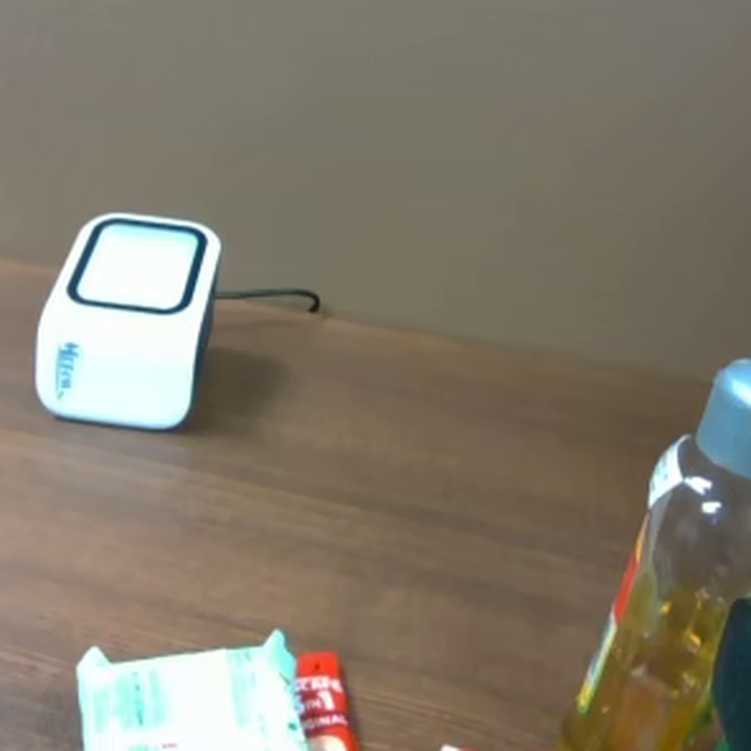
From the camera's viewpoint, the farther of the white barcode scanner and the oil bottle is the white barcode scanner.
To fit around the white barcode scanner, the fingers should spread nine centimetres.
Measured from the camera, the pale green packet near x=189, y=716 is twenty-six centimetres away.
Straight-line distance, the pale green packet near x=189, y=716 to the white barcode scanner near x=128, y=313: twenty-five centimetres.
